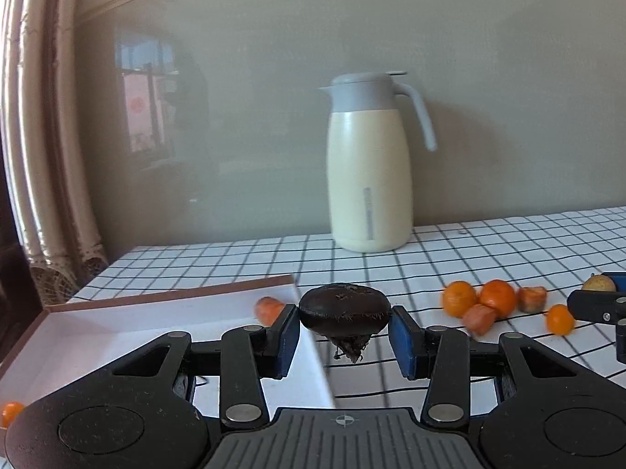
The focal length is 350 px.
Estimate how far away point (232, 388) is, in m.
0.069
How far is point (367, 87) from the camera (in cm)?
46.9
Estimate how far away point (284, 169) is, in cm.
62.6
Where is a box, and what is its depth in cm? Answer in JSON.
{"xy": [72, 339], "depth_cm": 31.7}
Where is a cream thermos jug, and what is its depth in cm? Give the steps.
Position in the image: (369, 175)
Edges: (375, 72), (387, 250)
Span in pixels = √((387 - 375)² + (250 - 72)²) = 178 px
True span ≈ 27.0 cm
Depth = focal length × true span / span in pixels = 350 × 27.0 / 178 = 53.1 cm
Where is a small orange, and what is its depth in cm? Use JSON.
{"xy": [459, 295], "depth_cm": 34.1}
